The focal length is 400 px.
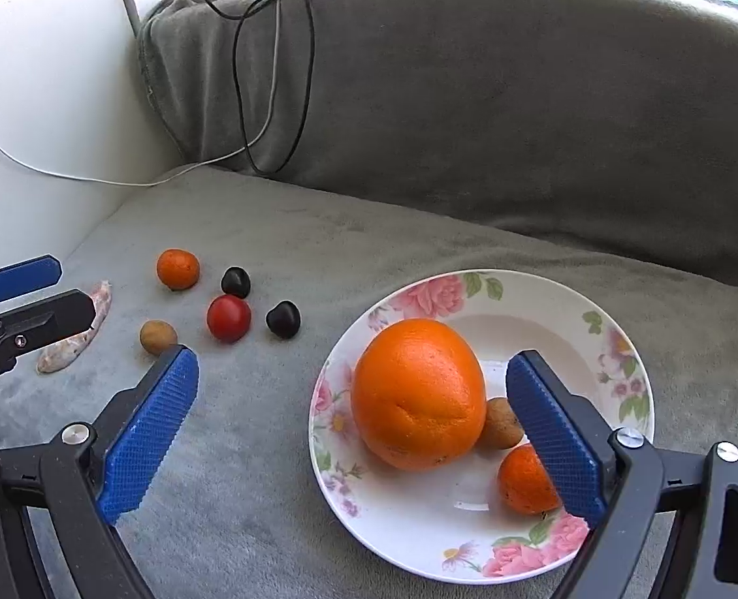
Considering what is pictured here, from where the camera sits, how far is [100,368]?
0.262 meters

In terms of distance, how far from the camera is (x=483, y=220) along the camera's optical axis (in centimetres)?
33.4

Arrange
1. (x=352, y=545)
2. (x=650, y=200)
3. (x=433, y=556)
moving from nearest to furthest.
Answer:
(x=433, y=556), (x=352, y=545), (x=650, y=200)

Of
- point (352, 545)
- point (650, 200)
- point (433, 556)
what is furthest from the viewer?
point (650, 200)

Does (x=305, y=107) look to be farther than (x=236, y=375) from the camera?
Yes

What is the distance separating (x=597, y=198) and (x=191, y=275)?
1.068ft

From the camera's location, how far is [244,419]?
0.230 metres

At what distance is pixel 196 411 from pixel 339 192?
25.3cm

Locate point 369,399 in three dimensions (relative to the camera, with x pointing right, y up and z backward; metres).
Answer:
(0.000, -0.043, -0.171)

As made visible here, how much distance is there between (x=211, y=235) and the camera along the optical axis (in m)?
0.349

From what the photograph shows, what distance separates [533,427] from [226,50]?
38.8 cm

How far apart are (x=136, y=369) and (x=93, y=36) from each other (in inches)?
14.61

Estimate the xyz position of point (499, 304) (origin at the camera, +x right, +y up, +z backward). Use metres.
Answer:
(0.079, -0.004, -0.237)

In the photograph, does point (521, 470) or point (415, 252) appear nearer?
point (521, 470)

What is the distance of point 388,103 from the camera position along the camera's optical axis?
29.1cm

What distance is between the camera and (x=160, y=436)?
8.4 centimetres

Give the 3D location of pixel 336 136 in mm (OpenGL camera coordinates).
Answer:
(-28, 146, -339)

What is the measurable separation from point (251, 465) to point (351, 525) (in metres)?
0.079

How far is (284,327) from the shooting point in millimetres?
261

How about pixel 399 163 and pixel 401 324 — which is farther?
pixel 399 163

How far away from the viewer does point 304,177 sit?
1.304 feet

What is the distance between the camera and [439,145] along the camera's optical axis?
30.1 centimetres

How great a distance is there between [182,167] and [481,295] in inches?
15.70
